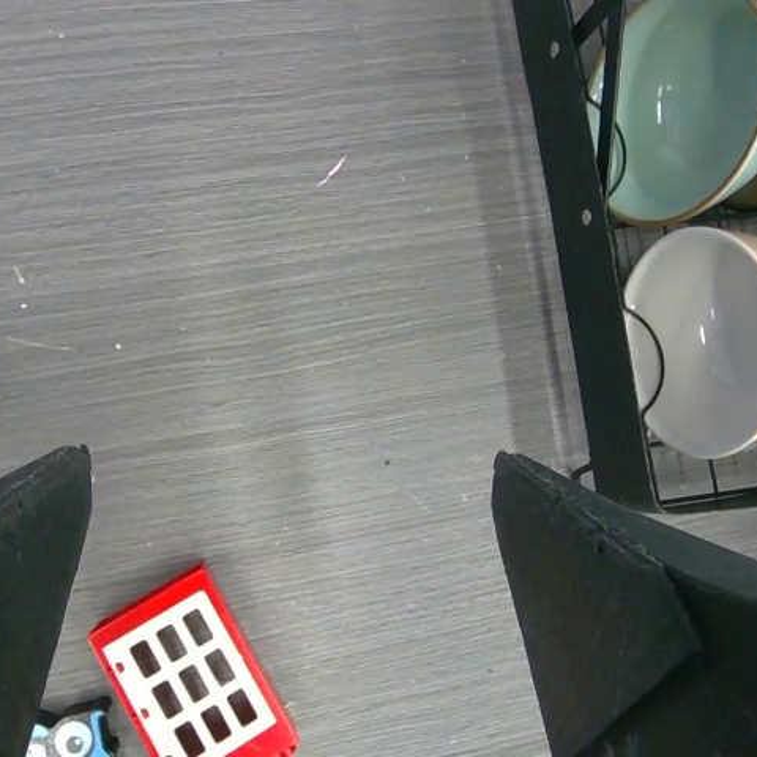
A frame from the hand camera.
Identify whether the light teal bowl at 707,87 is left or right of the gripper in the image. right
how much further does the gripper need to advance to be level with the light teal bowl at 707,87 about 0.253 meters
